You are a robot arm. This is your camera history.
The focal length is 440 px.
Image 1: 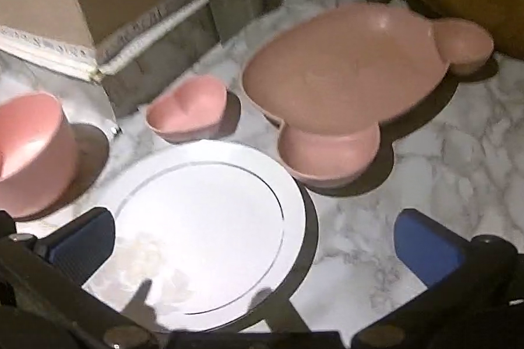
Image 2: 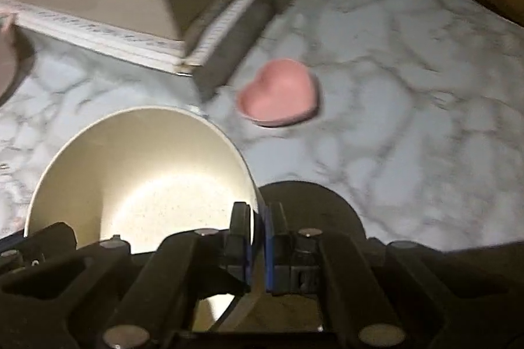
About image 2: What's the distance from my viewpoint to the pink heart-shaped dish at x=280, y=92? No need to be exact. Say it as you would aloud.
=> forty-two centimetres
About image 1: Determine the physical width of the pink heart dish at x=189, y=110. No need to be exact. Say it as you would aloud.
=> seven centimetres
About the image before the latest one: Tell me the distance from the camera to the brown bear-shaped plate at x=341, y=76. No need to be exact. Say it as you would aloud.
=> forty centimetres
